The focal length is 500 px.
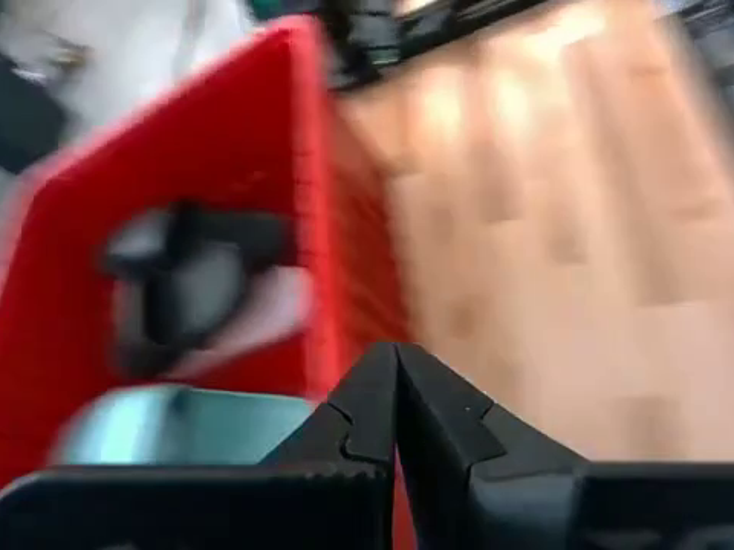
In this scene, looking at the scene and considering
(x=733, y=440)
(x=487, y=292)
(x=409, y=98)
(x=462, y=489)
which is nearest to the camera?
(x=462, y=489)

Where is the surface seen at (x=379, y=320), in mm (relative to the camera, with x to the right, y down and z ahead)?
(10, 36, 396)

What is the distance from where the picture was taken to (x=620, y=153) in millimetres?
491

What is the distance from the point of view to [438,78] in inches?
25.81

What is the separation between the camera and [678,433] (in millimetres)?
368

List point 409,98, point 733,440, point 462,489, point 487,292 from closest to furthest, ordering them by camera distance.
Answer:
point 462,489 < point 733,440 < point 487,292 < point 409,98

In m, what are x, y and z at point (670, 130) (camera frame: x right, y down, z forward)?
(0.289, -0.138, 0.477)

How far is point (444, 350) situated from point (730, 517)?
1.466 feet

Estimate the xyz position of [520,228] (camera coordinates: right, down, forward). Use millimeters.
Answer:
(154, -47, 501)

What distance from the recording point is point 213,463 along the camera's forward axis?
16.40 inches

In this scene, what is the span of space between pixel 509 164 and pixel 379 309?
0.815 ft

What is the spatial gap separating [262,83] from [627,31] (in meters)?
0.406

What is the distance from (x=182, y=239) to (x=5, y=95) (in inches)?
144.37

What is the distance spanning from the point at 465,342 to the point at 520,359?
53 millimetres

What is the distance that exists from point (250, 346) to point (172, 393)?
0.138 meters

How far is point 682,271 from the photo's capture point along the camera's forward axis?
41.7 centimetres

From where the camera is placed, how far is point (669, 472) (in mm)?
36

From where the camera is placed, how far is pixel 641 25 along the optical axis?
1.796 ft

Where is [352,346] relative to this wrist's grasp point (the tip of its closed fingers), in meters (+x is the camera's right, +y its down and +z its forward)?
(-0.017, 0.025, 0.207)

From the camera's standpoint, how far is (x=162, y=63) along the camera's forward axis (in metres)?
3.232

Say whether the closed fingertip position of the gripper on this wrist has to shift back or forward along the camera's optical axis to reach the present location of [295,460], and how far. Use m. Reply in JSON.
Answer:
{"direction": "back", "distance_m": 0.052}

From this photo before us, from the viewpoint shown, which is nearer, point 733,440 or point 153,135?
point 733,440

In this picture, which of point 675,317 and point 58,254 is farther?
point 58,254

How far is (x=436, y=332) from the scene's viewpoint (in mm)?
490

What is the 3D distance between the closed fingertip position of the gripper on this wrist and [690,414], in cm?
36.0

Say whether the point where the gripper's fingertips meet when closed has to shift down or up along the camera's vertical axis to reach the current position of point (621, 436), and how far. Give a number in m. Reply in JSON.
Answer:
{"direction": "down", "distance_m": 0.104}

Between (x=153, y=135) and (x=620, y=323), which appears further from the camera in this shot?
(x=153, y=135)
